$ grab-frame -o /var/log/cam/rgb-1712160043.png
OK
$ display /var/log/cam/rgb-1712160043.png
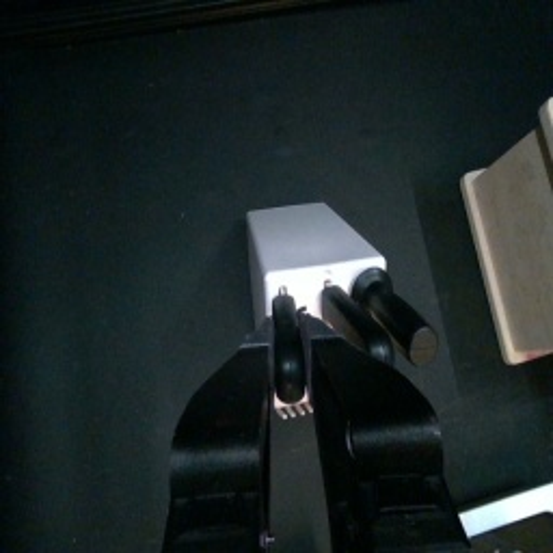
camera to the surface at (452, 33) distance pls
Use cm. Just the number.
38.6
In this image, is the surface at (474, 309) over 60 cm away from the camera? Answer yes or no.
No.
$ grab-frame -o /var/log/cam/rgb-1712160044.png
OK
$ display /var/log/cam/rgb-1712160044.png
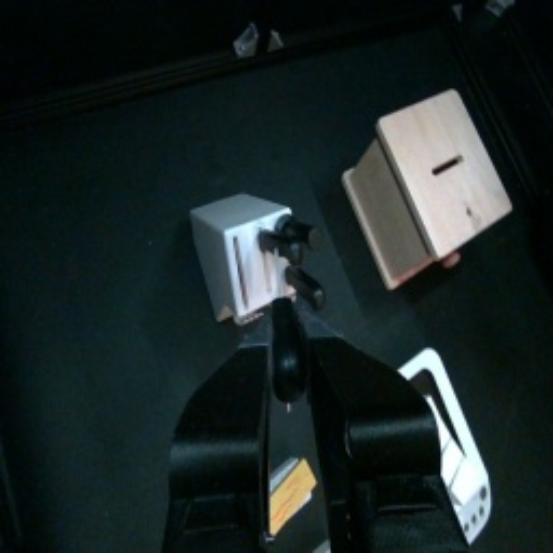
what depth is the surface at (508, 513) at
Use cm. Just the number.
46.3
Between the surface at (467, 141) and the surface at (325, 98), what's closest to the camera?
surface at (467, 141)
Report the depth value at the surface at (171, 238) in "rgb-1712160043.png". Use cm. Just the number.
32.8
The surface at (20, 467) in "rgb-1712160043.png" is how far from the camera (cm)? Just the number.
28.9
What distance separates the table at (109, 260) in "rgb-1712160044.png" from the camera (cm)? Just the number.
40.6
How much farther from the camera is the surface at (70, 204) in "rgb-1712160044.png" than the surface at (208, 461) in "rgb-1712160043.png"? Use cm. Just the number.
34.0
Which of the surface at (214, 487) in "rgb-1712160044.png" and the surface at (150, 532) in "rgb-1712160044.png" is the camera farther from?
surface at (150, 532) in "rgb-1712160044.png"
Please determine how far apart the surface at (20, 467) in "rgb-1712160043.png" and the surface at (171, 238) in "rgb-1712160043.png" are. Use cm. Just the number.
19.7
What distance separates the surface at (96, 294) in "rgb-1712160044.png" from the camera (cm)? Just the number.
39.3
